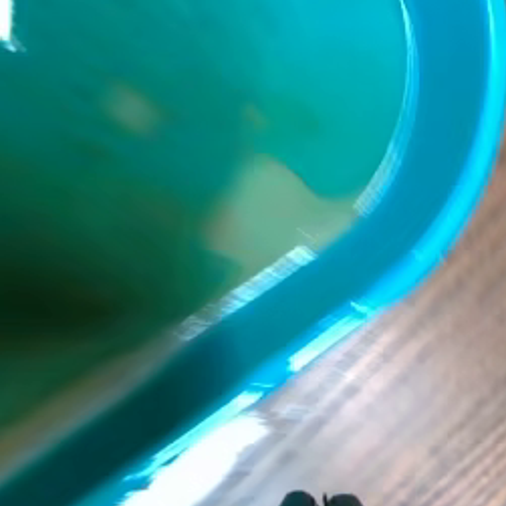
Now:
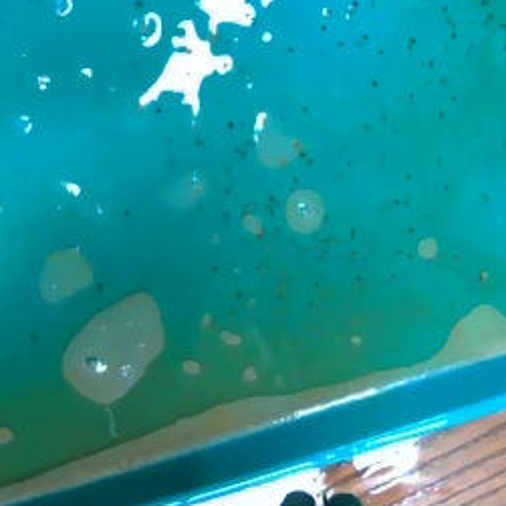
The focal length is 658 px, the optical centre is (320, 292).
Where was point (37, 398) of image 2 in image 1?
out of view
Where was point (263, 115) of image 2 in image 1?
out of view
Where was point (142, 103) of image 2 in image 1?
out of view
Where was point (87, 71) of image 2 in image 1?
out of view
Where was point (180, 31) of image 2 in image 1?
out of view
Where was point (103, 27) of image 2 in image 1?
out of view
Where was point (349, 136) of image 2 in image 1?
out of view
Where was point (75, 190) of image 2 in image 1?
out of view
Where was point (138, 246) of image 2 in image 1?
out of view
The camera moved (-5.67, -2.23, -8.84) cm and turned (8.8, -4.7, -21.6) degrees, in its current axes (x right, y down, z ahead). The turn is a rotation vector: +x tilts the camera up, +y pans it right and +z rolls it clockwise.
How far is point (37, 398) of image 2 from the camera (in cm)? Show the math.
Match in image 1: out of view, so can't triangulate
Estimated depth ≈ 18.8 cm
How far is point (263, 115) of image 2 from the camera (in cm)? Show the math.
Match in image 1: out of view, so can't triangulate
Estimated depth ≈ 18.4 cm
